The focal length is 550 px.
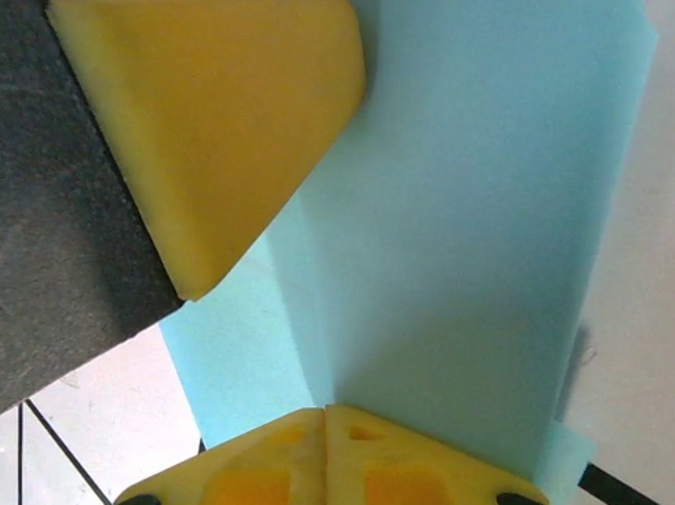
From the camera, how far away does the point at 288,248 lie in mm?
96

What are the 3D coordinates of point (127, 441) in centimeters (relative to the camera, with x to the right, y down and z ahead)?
(-5.8, 5.2, 14.8)

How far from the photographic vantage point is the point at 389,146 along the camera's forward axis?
0.254 feet

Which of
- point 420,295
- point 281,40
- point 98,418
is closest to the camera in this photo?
point 281,40

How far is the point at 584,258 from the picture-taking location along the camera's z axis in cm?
6.6

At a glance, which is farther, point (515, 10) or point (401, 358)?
point (401, 358)

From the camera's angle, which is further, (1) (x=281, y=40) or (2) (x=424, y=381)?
(2) (x=424, y=381)

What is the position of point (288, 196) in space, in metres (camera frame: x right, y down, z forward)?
(-0.006, -0.007, 0.069)

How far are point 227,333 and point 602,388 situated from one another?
0.070m

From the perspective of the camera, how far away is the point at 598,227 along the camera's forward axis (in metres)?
0.064

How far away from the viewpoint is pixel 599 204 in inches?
2.52

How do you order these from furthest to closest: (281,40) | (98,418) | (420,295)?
(98,418) > (420,295) > (281,40)

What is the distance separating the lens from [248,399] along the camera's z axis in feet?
0.364

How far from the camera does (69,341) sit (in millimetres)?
63

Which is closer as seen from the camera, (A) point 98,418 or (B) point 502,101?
(B) point 502,101

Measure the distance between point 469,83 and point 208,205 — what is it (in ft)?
0.118

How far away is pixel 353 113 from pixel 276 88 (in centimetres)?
1.7

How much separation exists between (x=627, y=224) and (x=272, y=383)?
0.069m

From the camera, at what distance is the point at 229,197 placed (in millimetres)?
60

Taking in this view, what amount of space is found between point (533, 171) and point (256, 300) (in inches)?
2.25

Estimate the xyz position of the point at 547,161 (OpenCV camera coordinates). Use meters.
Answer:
(0.025, -0.011, 0.066)

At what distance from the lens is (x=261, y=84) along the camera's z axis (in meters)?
0.059

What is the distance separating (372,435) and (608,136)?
5.1 cm
